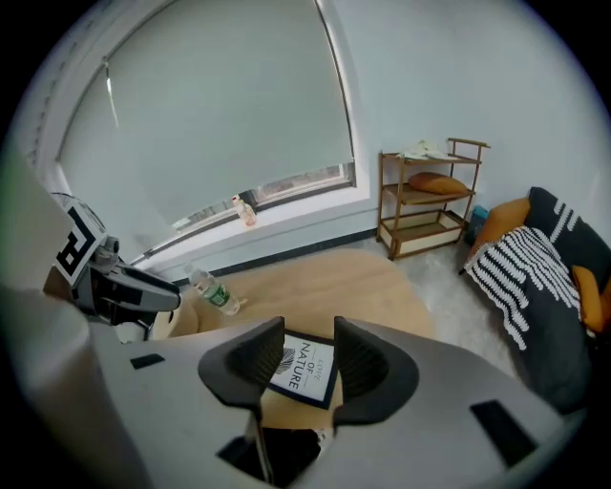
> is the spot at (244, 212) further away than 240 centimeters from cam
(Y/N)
N
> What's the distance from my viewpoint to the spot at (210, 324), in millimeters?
Approximately 461 millimeters
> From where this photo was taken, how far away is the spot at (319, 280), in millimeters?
Approximately 501 millimeters
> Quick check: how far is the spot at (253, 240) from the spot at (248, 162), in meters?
Approximately 0.636 meters
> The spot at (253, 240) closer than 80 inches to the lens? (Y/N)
Y
